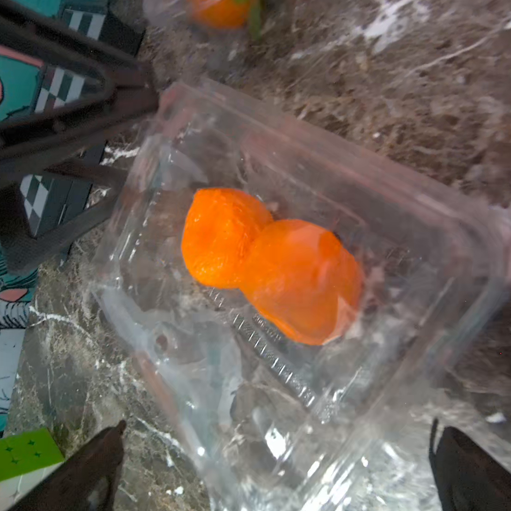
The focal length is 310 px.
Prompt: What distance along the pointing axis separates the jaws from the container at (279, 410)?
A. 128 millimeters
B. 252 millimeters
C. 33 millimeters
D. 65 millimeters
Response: D.

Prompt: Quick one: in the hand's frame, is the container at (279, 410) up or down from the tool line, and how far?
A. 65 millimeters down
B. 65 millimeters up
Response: A.

